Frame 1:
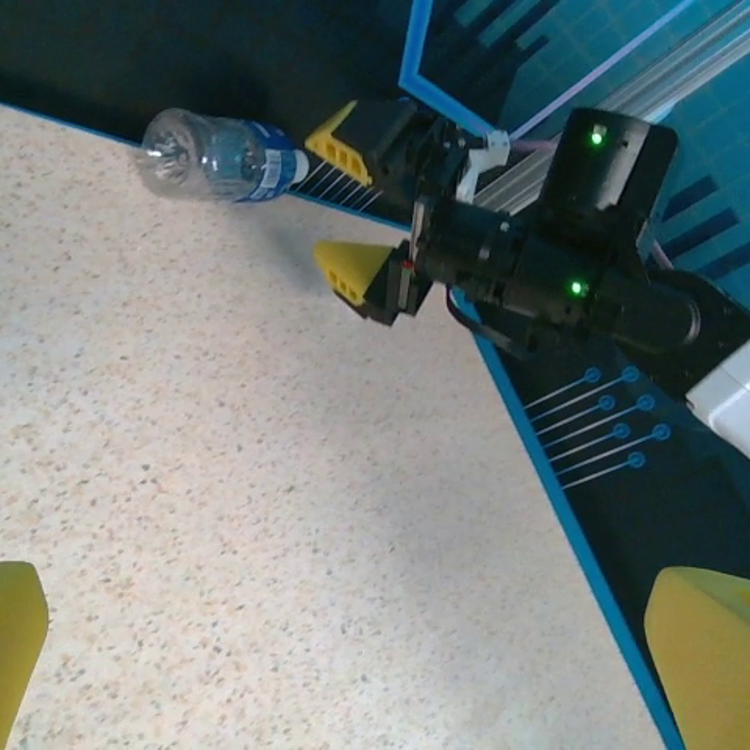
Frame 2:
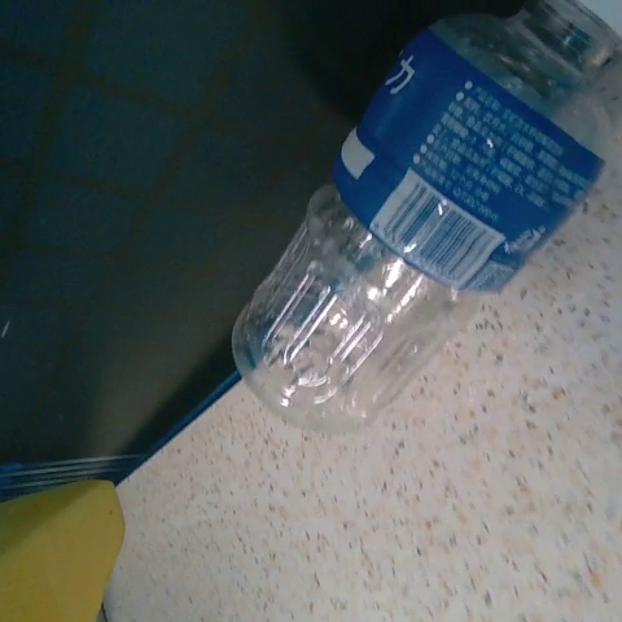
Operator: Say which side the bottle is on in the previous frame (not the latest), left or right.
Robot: left
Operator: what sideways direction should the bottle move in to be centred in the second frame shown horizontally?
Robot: left
